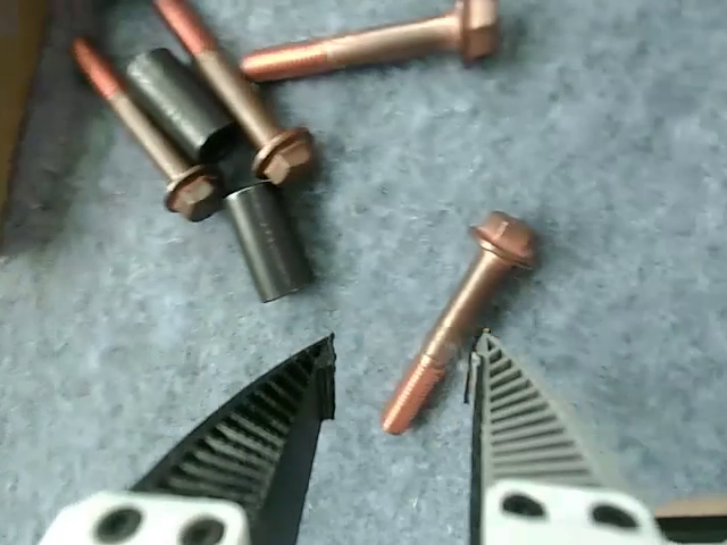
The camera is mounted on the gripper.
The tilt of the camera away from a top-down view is 16 deg.
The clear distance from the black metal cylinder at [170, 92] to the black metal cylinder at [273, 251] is 1.4 cm.
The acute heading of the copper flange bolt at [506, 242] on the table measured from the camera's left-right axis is 67 deg.
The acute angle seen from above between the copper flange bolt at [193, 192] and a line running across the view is 50 deg.
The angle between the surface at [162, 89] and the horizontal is 3 deg.
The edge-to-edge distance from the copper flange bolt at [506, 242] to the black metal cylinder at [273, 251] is 3.7 cm.
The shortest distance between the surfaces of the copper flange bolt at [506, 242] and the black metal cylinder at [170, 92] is 7.6 cm.
